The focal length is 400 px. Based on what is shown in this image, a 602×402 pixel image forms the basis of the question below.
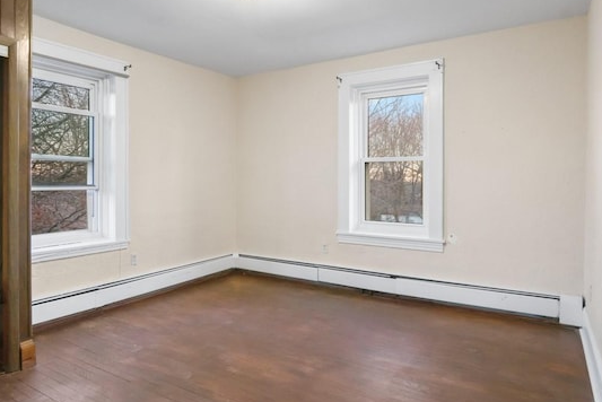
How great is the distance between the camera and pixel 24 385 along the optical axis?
2454mm

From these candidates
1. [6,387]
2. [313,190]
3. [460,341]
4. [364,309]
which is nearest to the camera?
[6,387]

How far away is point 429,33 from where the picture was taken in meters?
3.63

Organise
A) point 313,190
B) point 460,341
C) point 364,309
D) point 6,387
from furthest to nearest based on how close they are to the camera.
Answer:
point 313,190 > point 364,309 > point 460,341 > point 6,387

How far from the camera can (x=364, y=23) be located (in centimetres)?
340

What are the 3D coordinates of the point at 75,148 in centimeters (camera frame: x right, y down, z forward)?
(-210, -49, 380)

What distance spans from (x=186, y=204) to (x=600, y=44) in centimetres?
407

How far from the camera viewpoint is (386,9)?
3115 mm

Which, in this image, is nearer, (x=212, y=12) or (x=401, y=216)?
(x=212, y=12)

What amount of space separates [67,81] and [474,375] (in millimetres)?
4033

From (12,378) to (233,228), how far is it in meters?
3.05

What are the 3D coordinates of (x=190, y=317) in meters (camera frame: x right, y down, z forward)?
(-0.97, 1.02, 3.61)

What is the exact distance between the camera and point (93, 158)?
3.94 metres

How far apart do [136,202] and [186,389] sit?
232 centimetres

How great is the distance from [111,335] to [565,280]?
371 cm

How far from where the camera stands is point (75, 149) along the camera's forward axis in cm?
380

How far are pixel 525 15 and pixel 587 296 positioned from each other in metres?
2.26

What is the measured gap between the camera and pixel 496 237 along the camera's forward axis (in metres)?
3.64

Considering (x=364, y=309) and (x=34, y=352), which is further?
(x=364, y=309)

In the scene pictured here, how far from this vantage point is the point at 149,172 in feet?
14.1

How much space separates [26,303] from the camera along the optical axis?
2725 mm

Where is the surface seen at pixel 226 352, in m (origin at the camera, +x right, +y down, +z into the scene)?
(-0.52, 1.06, 2.89)
